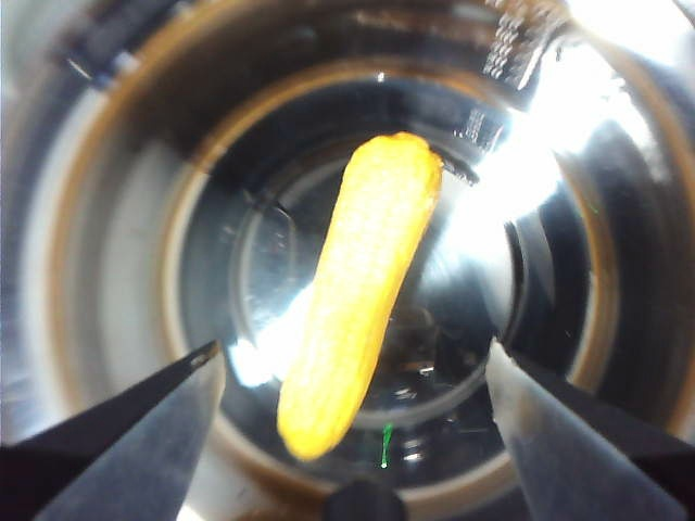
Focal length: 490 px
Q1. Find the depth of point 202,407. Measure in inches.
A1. 4.5 inches

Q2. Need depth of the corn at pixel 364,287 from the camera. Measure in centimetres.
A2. 17.9 centimetres

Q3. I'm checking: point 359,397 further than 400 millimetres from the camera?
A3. no

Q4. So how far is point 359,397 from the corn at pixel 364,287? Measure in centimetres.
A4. 4.1 centimetres

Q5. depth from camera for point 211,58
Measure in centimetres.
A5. 18.8 centimetres

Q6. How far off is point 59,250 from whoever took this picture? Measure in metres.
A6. 0.177 metres

